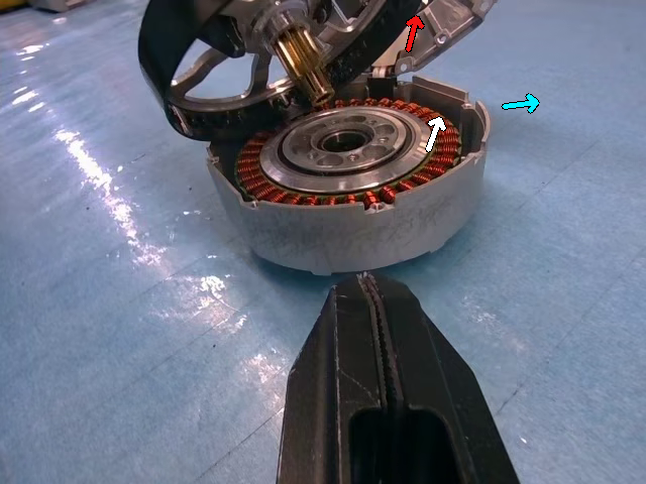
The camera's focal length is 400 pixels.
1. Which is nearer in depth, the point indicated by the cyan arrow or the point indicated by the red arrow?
the point indicated by the red arrow
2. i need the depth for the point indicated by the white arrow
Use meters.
approx. 0.150m
